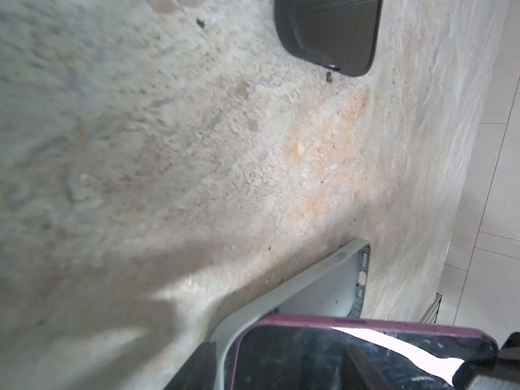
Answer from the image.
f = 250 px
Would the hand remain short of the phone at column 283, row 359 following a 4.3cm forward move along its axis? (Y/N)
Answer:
N.
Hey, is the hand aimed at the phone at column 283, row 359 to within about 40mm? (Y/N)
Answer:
Y.
